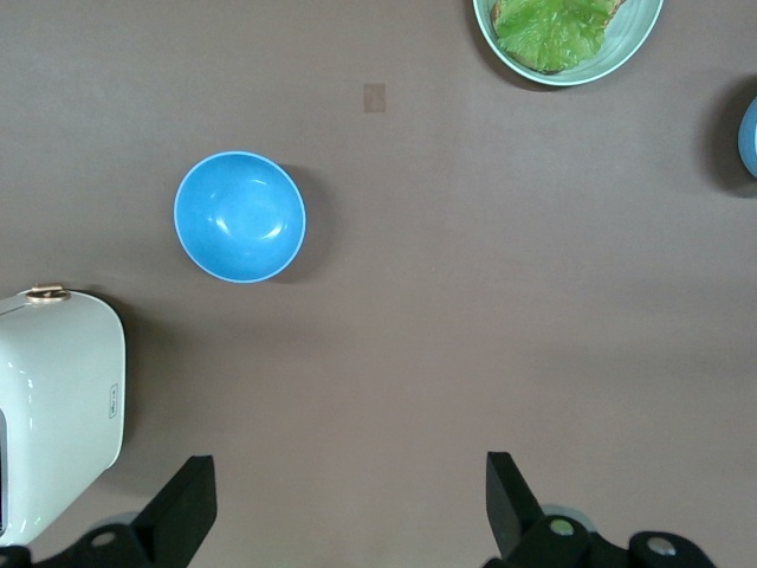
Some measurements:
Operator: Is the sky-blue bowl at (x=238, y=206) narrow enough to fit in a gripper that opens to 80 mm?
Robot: no
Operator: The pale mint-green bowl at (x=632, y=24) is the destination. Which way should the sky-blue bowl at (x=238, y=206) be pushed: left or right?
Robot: right
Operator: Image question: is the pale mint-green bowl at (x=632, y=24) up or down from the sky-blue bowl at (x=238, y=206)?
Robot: up
